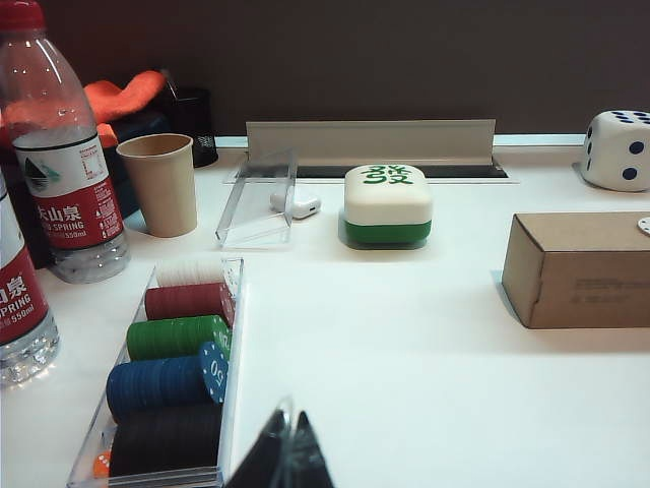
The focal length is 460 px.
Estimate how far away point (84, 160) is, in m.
0.375
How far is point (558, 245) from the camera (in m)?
0.328
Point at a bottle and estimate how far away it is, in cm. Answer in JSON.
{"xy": [48, 117], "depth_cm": 35.0}
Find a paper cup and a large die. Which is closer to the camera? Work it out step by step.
Paper cup: pixel (156, 160), depth ≈ 44.5 cm
Large die: pixel (614, 163), depth ≈ 55.9 cm
Compare the depths: 44.5 < 55.9
Closer to the camera: paper cup
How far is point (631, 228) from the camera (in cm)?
34.8
